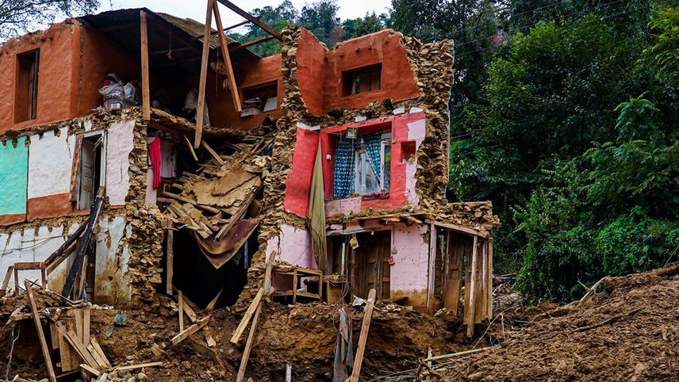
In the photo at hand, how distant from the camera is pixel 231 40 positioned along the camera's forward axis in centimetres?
2391

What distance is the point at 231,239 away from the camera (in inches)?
784

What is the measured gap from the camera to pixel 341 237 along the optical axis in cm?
2076

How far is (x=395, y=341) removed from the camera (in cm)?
1700

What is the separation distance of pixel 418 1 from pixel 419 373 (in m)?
21.9

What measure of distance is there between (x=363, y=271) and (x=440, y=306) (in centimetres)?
222

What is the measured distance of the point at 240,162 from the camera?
72.0 feet

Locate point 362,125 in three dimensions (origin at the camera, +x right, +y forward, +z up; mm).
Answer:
(541, 21165, 1616)

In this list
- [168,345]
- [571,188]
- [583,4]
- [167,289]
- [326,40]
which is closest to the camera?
[168,345]

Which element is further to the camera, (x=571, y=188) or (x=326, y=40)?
(x=326, y=40)

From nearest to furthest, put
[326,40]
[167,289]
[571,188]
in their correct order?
[167,289], [571,188], [326,40]

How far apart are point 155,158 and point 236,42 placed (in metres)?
4.71

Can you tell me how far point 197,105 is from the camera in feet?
78.1

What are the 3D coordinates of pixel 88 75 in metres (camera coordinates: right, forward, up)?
(-6.85, 22.06, 3.13)

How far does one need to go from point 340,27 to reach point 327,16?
5.45ft

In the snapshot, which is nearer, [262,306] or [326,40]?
[262,306]

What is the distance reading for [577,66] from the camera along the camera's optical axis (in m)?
28.1

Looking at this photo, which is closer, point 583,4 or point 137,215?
point 137,215

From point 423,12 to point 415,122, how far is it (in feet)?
50.3

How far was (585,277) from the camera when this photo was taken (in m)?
22.1

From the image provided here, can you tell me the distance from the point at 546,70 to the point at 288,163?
37.7 feet

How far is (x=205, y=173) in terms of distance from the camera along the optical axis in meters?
22.1

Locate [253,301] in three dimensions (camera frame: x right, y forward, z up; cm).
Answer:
(-189, 1760, -242)
